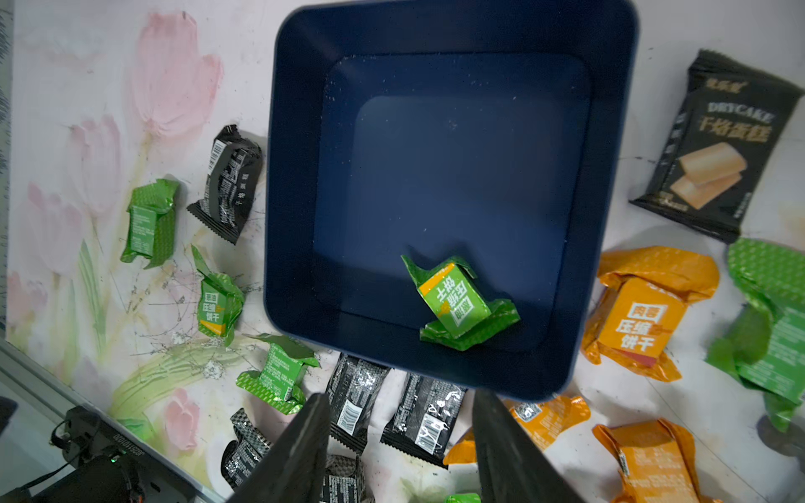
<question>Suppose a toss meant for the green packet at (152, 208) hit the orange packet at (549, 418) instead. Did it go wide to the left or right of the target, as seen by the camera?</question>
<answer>right</answer>
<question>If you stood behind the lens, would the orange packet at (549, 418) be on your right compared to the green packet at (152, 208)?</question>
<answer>yes</answer>
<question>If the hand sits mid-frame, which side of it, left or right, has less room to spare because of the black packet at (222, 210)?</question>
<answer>left</answer>
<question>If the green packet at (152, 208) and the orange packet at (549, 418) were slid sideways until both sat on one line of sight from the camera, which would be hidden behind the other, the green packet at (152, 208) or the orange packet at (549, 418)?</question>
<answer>the green packet</answer>
